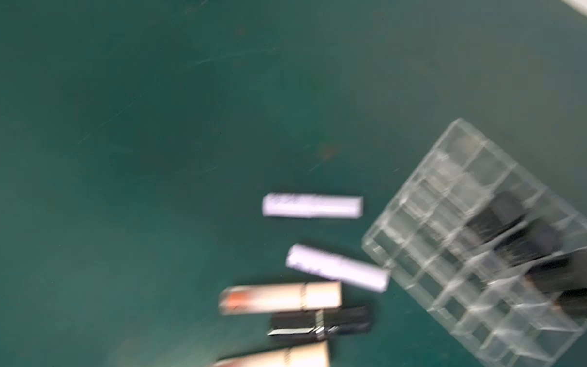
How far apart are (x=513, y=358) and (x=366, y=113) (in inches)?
9.29

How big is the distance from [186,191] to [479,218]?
0.25 metres

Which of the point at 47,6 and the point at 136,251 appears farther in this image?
the point at 47,6

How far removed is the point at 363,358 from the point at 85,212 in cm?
26.9

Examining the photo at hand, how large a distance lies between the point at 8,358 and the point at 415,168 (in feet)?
1.19

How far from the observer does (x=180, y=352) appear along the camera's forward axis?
26.7 cm

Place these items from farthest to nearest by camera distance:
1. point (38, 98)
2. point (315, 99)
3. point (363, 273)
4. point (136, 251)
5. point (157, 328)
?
point (38, 98), point (315, 99), point (136, 251), point (157, 328), point (363, 273)

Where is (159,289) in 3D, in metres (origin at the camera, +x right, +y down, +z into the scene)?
(-0.109, 0.084, 0.289)

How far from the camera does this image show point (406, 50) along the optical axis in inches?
13.21

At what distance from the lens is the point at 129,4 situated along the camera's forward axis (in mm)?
410

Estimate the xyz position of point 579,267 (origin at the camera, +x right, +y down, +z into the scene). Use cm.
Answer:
(15.7, 4.2, 15.1)

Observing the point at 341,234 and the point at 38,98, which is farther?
the point at 38,98

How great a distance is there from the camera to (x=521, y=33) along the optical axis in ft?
1.05

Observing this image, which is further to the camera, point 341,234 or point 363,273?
point 341,234

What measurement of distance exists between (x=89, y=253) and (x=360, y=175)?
0.24 metres

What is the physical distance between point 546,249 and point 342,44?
0.27 metres

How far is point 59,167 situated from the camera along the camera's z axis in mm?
347

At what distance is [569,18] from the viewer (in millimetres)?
319

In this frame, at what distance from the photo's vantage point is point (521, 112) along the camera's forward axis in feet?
0.95

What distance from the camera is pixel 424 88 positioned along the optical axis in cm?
31.6

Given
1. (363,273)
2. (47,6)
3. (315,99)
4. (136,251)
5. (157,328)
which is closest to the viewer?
(363,273)

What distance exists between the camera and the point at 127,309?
0.29 m

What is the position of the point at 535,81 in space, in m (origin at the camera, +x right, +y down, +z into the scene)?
(0.242, -0.096, 0.299)
